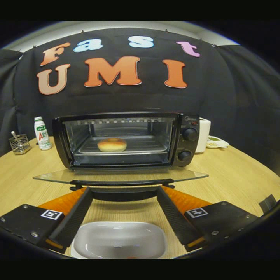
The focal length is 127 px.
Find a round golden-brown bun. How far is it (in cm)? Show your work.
Pixel: (111, 145)
Opposite edges: (97, 145), (126, 144)
Size in the image = sqrt((126 - 97)^2 + (145 - 144)^2) = 29 px
True size ≈ 7.8 cm
Depth = focal length * true size / size in the image = 127 * 7.8 / 29 = 34.2 cm
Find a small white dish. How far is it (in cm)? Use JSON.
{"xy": [217, 142], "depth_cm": 54.1}
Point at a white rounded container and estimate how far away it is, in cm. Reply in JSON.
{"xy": [203, 133], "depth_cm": 40.8}
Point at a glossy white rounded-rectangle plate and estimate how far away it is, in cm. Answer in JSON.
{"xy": [121, 239], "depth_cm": 14.6}
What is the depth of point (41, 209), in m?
0.074
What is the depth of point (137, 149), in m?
0.352
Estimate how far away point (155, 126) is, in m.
0.441
